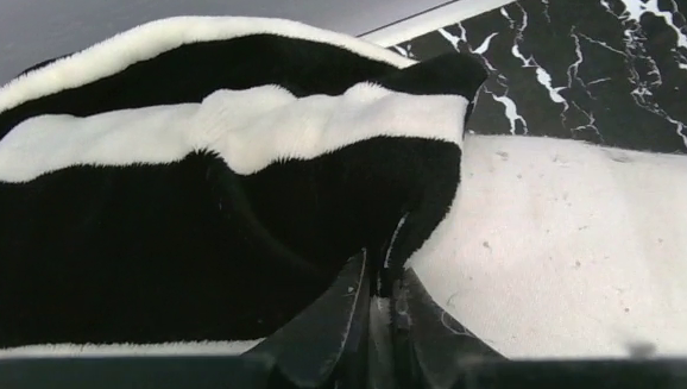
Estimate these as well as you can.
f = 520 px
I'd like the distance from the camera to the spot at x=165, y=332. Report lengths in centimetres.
In this image, the depth of the spot at x=165, y=332 is roughly 17.1 centimetres.

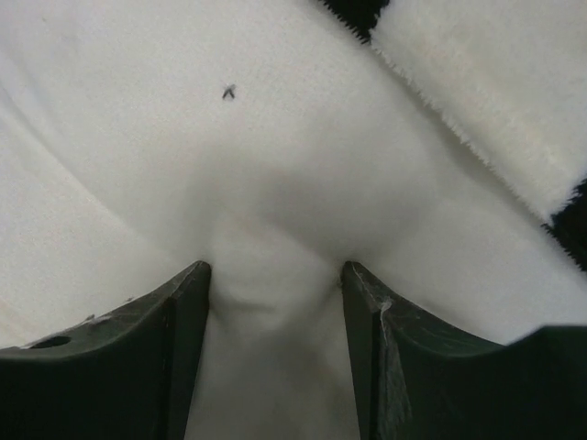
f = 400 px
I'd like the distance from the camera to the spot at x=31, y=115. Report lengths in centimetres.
In this image, the depth of the spot at x=31, y=115 is roughly 15.0 centimetres.

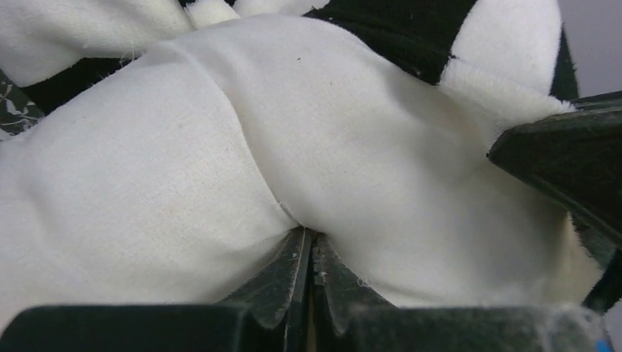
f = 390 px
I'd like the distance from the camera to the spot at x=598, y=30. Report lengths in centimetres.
In this image, the depth of the spot at x=598, y=30 is roughly 60.2 centimetres.

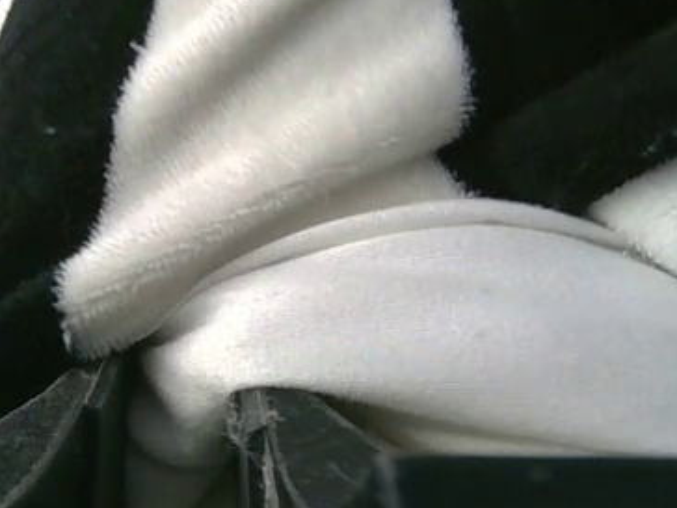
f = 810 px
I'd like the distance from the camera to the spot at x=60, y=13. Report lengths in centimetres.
In this image, the depth of the spot at x=60, y=13 is roughly 12.1 centimetres.

